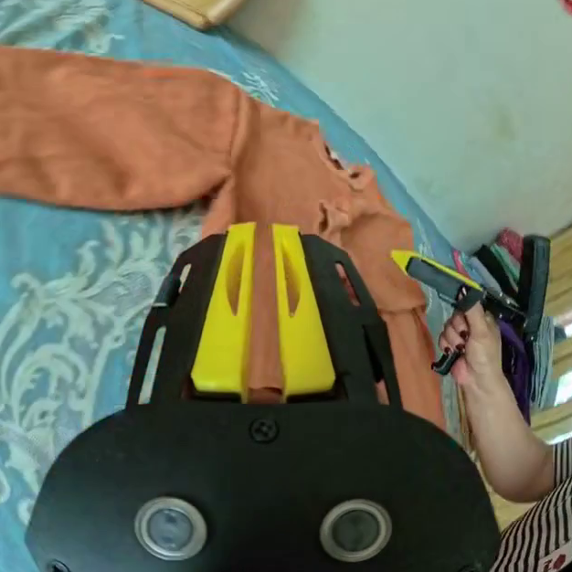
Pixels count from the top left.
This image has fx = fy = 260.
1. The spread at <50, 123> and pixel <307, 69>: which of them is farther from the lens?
Pixel <307, 69>
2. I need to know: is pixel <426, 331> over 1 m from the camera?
No
